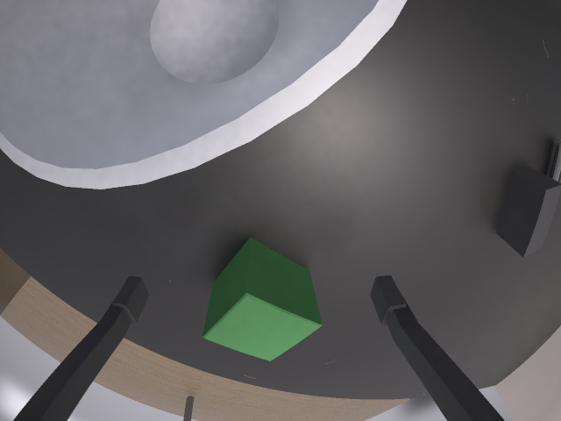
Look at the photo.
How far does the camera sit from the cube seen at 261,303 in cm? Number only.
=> 9.2
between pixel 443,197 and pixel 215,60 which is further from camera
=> pixel 443,197
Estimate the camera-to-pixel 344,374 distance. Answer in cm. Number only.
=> 21.5
